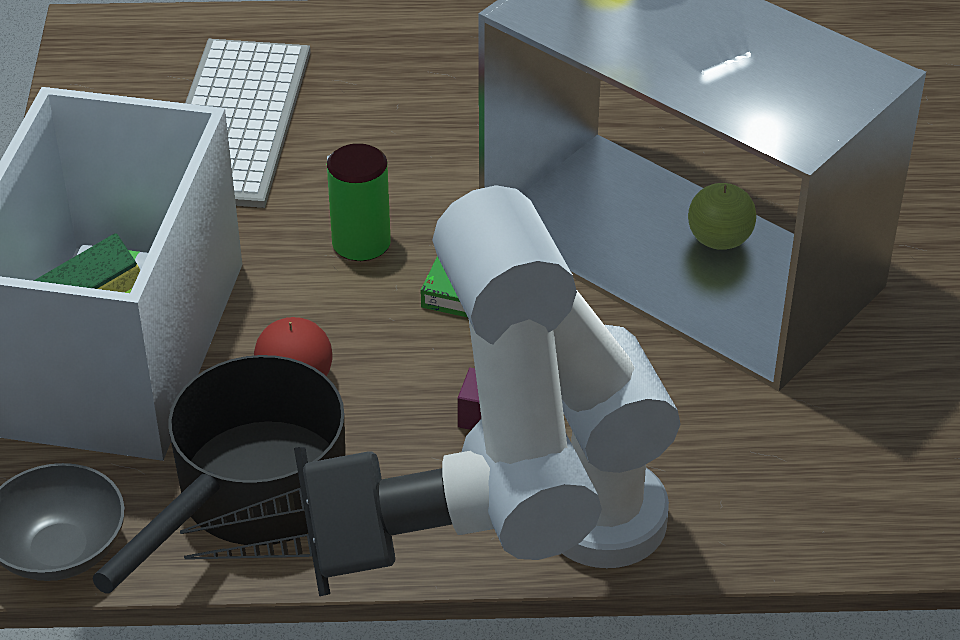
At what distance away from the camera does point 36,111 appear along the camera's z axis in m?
2.11

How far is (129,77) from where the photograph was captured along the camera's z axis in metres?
2.51

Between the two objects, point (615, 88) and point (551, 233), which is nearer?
point (551, 233)

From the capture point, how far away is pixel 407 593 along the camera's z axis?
6.334 ft

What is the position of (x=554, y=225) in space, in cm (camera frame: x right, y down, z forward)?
(8.4, -10.7, 230.1)

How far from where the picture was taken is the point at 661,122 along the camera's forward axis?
2.45 m

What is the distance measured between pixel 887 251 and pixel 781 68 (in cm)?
27.0

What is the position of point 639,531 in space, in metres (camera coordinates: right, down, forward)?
(0.152, 0.202, 1.940)

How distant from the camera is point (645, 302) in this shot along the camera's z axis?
2209 mm

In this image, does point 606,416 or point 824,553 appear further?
point 824,553

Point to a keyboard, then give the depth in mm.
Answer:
(251, 105), 2446 mm

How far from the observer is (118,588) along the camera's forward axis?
76.19 inches

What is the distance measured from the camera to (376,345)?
2.17 metres

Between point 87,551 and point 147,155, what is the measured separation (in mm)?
448

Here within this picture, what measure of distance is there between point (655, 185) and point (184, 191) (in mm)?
600

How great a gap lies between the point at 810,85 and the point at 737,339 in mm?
299

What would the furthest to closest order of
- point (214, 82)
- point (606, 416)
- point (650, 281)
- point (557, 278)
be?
point (214, 82) > point (650, 281) > point (606, 416) > point (557, 278)

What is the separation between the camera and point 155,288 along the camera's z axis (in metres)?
1.95

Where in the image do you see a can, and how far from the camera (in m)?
[359,201], 2.204 m
